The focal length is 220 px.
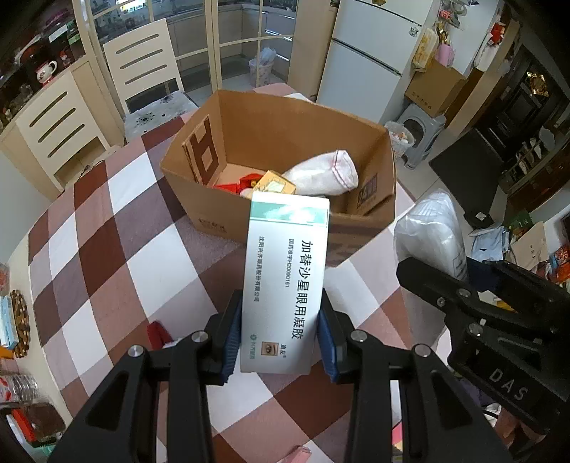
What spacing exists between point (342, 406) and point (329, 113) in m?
0.41

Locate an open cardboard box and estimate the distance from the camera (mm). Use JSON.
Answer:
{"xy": [285, 121], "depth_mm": 261}

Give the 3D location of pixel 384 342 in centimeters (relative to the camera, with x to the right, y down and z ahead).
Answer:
(16.7, 16.4, 28.9)

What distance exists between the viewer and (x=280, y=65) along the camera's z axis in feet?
5.10

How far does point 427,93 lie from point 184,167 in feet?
5.13

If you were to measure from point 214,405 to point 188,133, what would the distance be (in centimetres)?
35.7

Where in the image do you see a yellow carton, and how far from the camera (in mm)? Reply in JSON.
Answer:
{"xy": [276, 183], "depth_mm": 275}

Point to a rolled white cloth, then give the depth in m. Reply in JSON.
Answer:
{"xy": [324, 173], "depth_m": 0.289}

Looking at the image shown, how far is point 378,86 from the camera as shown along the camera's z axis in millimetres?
1024

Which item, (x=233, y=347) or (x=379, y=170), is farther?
(x=379, y=170)

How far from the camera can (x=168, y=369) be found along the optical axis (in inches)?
2.51

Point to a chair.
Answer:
(146, 68)

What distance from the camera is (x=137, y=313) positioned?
0.889ft

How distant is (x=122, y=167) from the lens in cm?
36.6

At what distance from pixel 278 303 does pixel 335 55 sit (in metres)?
1.68

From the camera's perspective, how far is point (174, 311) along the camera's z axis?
0.921 ft

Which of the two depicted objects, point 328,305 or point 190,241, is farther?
point 190,241

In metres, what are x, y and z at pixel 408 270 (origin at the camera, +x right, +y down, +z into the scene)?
(0.075, 0.018, 0.110)

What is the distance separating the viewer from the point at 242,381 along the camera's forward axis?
0.835 ft

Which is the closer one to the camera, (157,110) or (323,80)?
(157,110)

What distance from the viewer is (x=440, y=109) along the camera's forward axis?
38.66 inches
